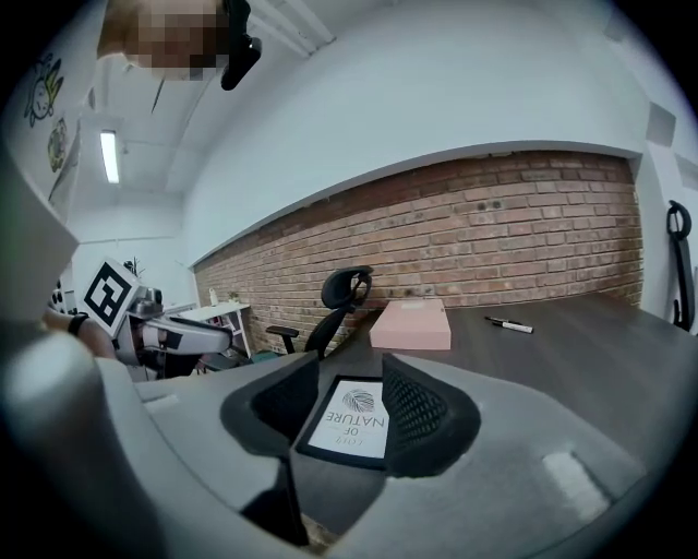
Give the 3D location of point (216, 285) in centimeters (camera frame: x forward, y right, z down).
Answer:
(202.6, -192.7, 15.8)

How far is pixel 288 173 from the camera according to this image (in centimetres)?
89.4

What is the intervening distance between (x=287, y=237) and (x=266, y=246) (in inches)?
10.81

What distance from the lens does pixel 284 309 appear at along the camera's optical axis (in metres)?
1.261

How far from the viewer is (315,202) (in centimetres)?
98.2

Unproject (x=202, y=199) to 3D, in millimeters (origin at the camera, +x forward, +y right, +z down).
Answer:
(1764, -2080, -1069)

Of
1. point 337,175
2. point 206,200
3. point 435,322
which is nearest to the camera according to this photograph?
point 435,322

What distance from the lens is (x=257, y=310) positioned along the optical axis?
1.474 metres

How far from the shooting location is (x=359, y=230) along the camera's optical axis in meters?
0.868

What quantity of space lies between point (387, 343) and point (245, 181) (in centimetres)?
153.4

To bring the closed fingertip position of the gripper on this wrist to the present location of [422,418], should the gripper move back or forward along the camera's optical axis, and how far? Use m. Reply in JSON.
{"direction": "back", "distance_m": 0.046}

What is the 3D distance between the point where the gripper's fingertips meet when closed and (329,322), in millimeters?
380

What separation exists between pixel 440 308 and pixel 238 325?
1.782m

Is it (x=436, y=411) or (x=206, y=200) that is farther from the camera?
(x=206, y=200)

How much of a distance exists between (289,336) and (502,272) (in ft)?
4.018

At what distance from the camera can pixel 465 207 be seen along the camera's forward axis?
60.9cm

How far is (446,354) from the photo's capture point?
382 millimetres

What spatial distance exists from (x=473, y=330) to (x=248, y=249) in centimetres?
174.4

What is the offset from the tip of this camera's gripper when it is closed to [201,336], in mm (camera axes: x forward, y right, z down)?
(39, -163, 18)

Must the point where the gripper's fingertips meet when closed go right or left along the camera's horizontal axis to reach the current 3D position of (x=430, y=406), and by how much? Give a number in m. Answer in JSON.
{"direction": "right", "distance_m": 0.043}

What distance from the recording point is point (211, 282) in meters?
2.154

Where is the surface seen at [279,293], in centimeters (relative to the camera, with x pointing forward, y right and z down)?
(126.0, -55.4, 14.8)

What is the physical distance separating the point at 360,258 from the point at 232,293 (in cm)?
163.0

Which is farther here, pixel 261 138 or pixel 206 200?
pixel 206 200

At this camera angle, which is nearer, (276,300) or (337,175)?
(337,175)

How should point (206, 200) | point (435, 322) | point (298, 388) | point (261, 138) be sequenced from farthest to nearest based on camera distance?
point (206, 200) > point (261, 138) > point (435, 322) > point (298, 388)

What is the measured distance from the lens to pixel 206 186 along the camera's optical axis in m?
1.656
